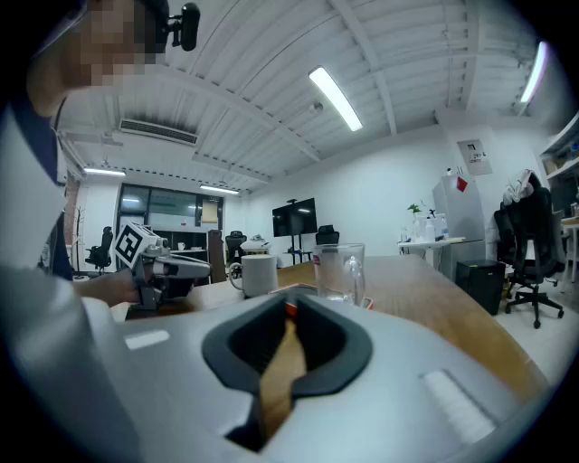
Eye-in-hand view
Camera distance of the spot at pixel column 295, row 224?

It's about 2.96 m away.

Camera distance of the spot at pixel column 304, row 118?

It's about 2.08 m away.

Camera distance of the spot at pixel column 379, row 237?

It's about 2.16 m away.

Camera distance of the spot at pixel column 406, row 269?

It's about 0.38 m away.

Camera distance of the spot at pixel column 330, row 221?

It's about 2.82 m away.

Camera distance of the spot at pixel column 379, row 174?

It's about 2.17 m away.

